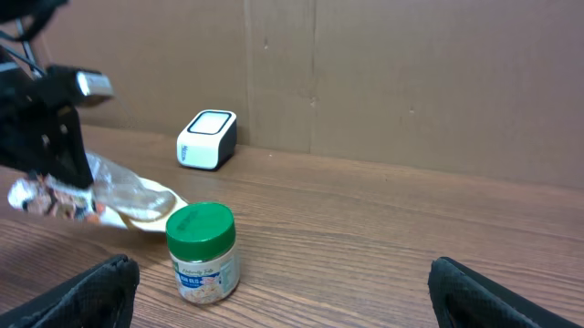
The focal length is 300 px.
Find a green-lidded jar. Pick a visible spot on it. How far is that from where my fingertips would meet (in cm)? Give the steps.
Where the fingertips would meet: pixel (288, 271), depth ≈ 9.5 cm
Green-lidded jar: pixel (202, 240), depth ≈ 26.7 cm
Forward = object depth - fingertip depth = 26.7 - 9.5 = 17.2 cm
Right of the fingertips ≈ -7.8 cm
Down from the fingertips ≈ 3.5 cm
Distance = √(forward² + right² + down²) = √(17.2² + (-7.8)² + 3.5²) = 19.2 cm
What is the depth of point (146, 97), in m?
0.760
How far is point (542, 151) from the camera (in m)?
0.514
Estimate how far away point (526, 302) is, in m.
0.064
